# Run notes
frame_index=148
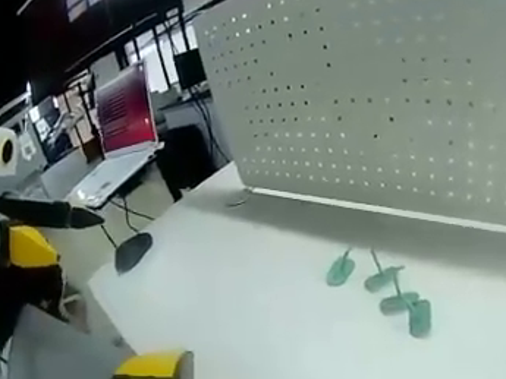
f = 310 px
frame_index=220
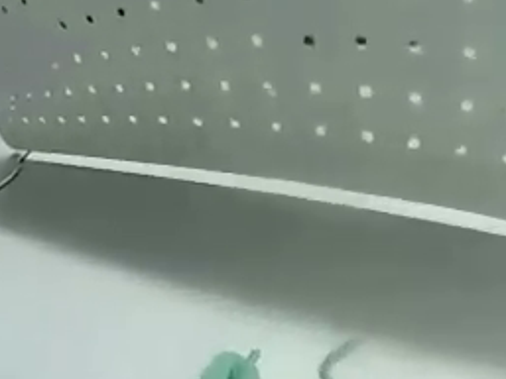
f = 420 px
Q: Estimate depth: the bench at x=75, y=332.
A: Approximately 0.21m.
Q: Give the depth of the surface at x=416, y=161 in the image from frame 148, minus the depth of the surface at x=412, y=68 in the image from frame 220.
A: 0.18m.
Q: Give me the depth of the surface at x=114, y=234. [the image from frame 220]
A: Approximately 0.27m.
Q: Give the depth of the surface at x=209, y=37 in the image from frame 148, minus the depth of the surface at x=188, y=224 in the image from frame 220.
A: 0.25m.
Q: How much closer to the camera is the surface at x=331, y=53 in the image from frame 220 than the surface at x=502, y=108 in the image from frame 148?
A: 0.06m.
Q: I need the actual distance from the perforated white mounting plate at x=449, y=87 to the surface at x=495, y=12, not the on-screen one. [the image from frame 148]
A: Approximately 0.11m.
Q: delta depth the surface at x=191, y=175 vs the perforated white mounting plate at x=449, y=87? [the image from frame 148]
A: Approximately 2.62m.
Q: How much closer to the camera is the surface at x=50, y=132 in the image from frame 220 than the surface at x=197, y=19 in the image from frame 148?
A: 0.18m.
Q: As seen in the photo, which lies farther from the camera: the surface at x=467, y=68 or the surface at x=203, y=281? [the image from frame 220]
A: The surface at x=203, y=281.
